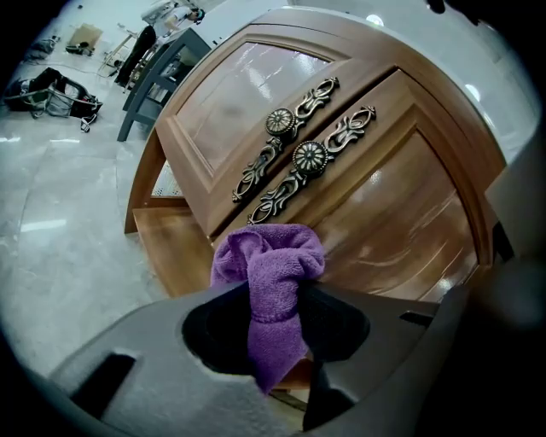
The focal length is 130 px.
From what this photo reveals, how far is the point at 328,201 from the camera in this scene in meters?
0.09

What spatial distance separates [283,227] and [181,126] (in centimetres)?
21.8

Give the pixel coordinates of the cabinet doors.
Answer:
(257, 95)

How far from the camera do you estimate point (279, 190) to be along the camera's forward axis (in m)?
0.10

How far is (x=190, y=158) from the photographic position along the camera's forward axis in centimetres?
13.8

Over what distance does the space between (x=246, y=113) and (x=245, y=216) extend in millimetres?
110

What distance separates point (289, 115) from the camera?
7.5 cm

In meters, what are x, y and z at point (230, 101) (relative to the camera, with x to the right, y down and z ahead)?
(-0.050, -0.136, 0.121)

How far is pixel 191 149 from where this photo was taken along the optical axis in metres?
0.14

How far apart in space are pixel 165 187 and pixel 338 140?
0.58 m

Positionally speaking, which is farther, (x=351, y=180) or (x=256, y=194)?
(x=256, y=194)

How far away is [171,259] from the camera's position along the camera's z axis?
11.71 inches

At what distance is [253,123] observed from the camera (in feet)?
0.37

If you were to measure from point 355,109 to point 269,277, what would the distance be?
14.3cm

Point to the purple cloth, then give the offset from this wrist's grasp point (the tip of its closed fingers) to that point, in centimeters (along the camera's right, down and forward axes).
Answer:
[269, 286], offset (-1.0, -0.8, -3.4)

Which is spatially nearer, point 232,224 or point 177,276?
point 232,224

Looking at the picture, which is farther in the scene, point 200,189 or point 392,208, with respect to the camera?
point 200,189

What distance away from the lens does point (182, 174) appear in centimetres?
14.1

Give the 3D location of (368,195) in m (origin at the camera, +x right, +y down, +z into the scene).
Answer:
(0.075, -0.015, 0.086)
